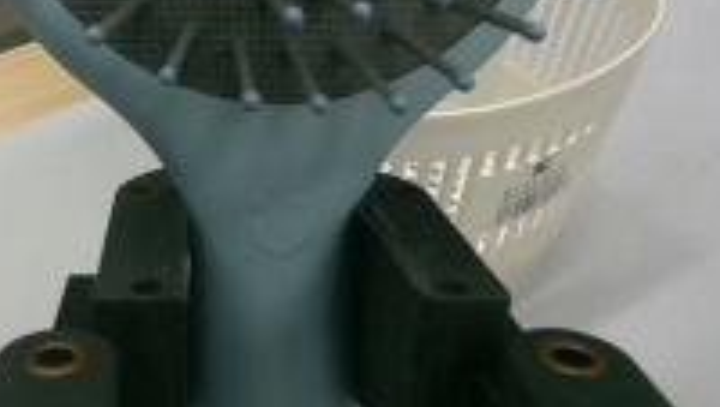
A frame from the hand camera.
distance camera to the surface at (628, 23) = 29.8cm
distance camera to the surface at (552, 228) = 31.1cm
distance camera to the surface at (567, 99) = 24.1cm
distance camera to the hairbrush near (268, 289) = 9.1cm
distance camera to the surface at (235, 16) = 8.1cm
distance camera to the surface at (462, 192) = 24.7cm
